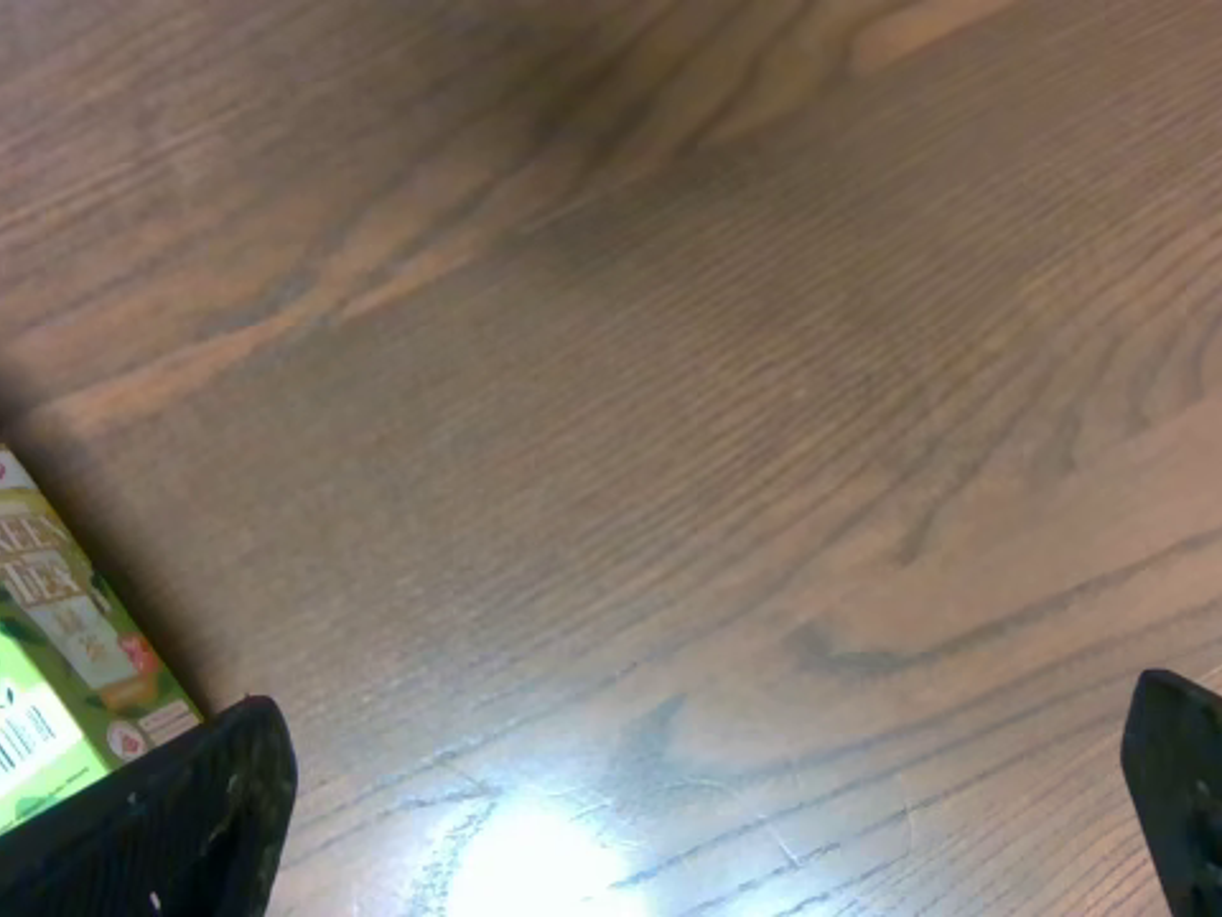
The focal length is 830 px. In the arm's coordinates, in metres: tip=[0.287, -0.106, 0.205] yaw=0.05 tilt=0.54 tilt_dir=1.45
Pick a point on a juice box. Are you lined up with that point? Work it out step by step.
Juice box: at (31, 691)
Spot straight below the gripper: (635, 606)
Error right in the picture ≈ -0.175 m
Error up in the picture ≈ -0.020 m
Picture right, in the arm's axes = (cos(yaw), sin(yaw)) = (cos(0.05), sin(0.05)) = (0.999, 0.050)
Picture up, in the arm's axes = (-sin(yaw), cos(yaw)) = (-0.050, 0.999)
Move = error right × picture right + error up × picture up = -0.175 × (0.999, 0.050) + (-0.020) × (-0.050, 0.999) = (-0.174, -0.029) m
Goal = tip + move = (0.287, -0.106) + (-0.174, -0.029) = (0.113, -0.135) m
Length of the move = √((-0.174)² + (-0.029)²) = 0.176 m
Lined up (within 0.02 m)? 0.176 ≥ 0.02, so no
